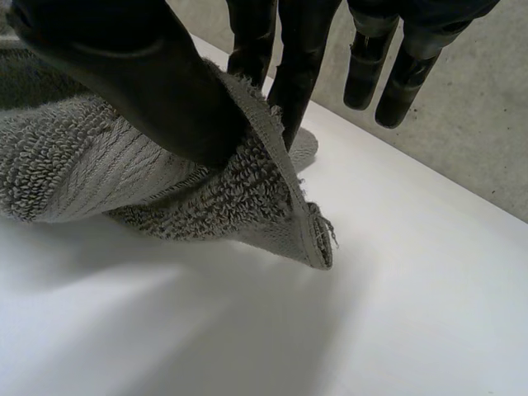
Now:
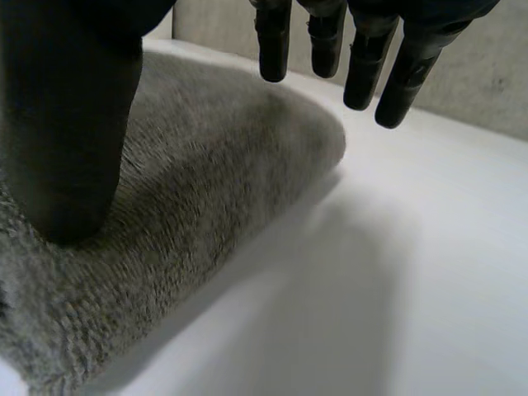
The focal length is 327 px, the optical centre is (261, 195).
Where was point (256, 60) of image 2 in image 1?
[218, 47]
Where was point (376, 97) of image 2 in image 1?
[313, 103]
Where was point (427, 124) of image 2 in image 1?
[348, 135]
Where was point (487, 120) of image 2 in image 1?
[401, 141]
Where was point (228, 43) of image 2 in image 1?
[195, 24]
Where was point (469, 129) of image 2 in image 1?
[383, 146]
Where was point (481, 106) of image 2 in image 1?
[398, 128]
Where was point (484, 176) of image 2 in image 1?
[376, 185]
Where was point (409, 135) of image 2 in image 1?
[327, 140]
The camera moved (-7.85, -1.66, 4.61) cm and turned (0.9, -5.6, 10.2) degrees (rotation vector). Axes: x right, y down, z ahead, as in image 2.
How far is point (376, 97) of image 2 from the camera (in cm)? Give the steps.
Same point in image 1: (313, 103)
Lens distortion: small
Without the rotation = (313, 103) rotated by (-0.9, 5.6, -10.2) degrees = (329, 96)
Disparity in x = 329 - 376 = -47 px
Pixels from centre = 329 - 261 = 68 px
Depth = (focal length · move right - pixels from centre · move ahead) / disparity = (327 · (-7.85) - 68 · 4.61) / (-47) = (-2566.95 - 313.48) / (-47) = -2880.43 / (-47) = 61.3 cm
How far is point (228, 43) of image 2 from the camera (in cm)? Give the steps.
Same point in image 1: (195, 24)
Lens distortion: small
Without the rotation = (195, 24) rotated by (-0.9, 5.6, -10.2) degrees = (200, 45)
Disparity in x = 200 - 228 = -28 px
Pixels from centre = 200 - 261 = -61 px
Depth = (focal length · move right - pixels from centre · move ahead) / disparity = (327 · (-7.85) - (-61) · 4.61) / (-28) = (-2566.95 - (-281.21)) / (-28) = -2285.74 / (-28) = 81.6 cm
